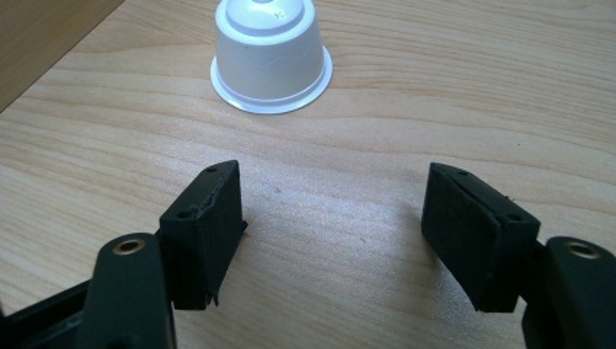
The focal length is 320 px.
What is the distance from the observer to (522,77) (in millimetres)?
143

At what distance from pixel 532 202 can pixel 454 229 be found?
5.6 centimetres

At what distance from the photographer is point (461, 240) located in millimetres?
77

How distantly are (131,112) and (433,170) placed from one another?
120 millimetres

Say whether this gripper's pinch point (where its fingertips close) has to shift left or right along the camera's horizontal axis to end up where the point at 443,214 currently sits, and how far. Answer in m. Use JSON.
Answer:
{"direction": "right", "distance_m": 0.027}

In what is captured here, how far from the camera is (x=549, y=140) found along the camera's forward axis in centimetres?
12.7

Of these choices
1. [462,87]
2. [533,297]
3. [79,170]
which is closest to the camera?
[533,297]

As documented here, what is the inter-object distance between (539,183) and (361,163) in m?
0.067

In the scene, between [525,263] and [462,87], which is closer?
[525,263]

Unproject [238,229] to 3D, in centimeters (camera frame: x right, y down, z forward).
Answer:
(-2.2, 1.7, 10.1)

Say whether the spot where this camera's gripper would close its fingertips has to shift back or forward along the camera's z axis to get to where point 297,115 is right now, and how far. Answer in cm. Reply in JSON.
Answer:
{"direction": "forward", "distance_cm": 1.9}

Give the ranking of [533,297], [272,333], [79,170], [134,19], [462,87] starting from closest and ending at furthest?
1. [533,297]
2. [272,333]
3. [79,170]
4. [462,87]
5. [134,19]

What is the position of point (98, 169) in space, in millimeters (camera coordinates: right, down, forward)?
(-79, -2, 118)

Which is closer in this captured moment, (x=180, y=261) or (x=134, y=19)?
(x=180, y=261)

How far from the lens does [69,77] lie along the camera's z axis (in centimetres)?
14.0

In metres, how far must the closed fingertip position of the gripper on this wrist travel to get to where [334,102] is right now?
0.044

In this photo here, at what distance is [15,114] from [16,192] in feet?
0.129

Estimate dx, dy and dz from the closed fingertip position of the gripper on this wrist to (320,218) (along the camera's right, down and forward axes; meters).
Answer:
(-0.004, 0.009, -0.003)

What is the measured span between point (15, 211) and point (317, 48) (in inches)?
4.91

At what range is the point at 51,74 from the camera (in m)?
0.141

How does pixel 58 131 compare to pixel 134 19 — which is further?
pixel 134 19

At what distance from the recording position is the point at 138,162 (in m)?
0.120

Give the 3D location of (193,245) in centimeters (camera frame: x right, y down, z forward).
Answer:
(-2.3, 1.4, 6.4)

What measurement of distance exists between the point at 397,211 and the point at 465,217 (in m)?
0.037

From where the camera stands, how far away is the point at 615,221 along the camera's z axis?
110mm

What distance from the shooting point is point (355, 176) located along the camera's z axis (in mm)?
118

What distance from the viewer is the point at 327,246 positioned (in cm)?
10.5
